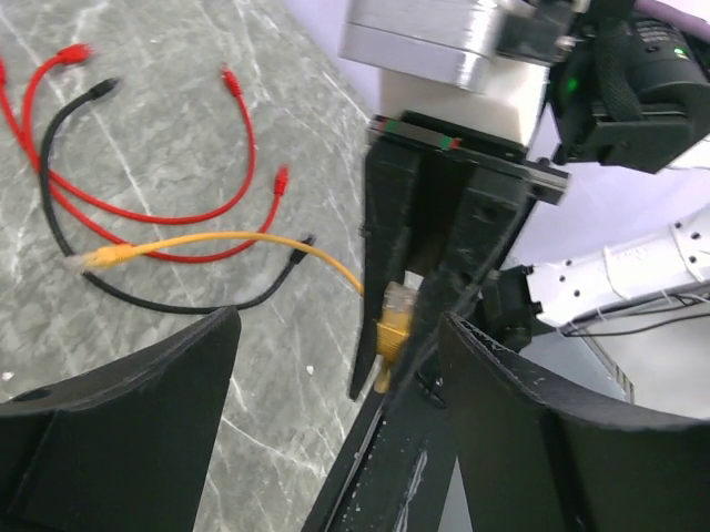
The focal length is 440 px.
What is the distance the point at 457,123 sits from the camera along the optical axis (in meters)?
0.162

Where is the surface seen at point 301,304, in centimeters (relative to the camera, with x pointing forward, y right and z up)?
(46.4, -5.6, -3.8)

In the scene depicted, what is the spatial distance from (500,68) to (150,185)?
1.168 feet

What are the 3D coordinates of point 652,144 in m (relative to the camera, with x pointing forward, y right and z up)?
(0.214, 0.149, 0.062)

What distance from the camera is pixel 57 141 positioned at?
1.198 ft

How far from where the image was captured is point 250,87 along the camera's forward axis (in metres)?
0.540

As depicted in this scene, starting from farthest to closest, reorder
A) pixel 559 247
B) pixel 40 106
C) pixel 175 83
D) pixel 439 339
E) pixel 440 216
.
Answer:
pixel 559 247 → pixel 175 83 → pixel 40 106 → pixel 440 216 → pixel 439 339

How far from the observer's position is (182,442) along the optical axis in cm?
10.3

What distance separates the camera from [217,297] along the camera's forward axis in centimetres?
40.6

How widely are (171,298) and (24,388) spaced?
0.396 feet

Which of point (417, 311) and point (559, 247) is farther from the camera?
point (559, 247)

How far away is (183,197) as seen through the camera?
422 mm

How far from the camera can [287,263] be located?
0.473m

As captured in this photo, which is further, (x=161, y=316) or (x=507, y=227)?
(x=161, y=316)

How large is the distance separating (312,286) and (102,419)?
413 mm

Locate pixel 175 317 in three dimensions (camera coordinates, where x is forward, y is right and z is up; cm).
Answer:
(37.4, -15.4, -4.2)

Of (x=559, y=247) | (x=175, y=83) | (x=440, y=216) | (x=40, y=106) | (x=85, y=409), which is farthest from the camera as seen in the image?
(x=559, y=247)

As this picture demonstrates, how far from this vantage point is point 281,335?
0.434 meters

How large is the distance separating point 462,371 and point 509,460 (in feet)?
0.116

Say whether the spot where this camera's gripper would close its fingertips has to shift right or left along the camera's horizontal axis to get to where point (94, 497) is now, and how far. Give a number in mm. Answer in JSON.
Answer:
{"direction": "left", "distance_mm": 36}

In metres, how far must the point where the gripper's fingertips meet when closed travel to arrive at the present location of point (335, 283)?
0.358

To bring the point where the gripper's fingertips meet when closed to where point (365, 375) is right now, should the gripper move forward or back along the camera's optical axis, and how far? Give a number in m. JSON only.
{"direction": "forward", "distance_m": 0.054}

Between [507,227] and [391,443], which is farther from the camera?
[391,443]

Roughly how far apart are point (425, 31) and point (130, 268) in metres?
0.331

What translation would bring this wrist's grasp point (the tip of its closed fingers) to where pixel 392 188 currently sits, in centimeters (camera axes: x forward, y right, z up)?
(1.8, 2.1, 4.8)

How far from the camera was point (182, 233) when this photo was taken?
0.407m
